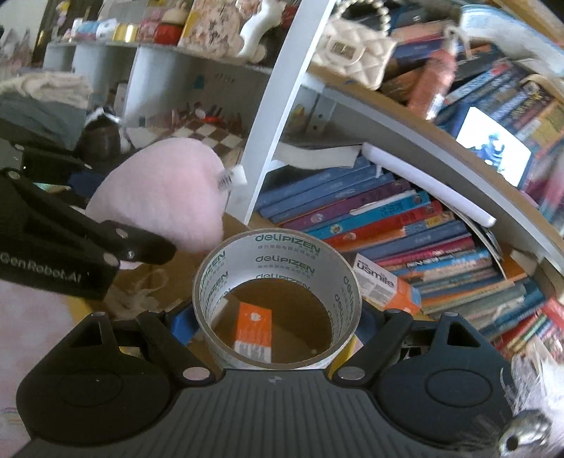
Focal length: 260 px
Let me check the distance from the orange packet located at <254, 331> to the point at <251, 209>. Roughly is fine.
Around 21 cm
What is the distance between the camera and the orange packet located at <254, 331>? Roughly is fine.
Around 27 cm
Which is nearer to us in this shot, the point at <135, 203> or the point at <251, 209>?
The point at <135, 203>
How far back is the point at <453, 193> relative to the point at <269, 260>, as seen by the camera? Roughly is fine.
Around 12 cm
